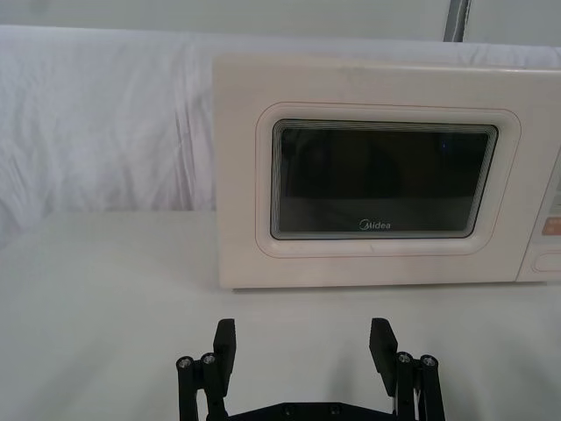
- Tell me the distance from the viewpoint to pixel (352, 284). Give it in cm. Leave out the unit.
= 40
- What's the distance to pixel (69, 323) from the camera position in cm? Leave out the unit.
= 36
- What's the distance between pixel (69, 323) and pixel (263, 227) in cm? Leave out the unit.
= 23
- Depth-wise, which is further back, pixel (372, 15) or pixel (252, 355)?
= pixel (372, 15)
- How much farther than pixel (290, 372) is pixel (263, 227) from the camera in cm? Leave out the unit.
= 6
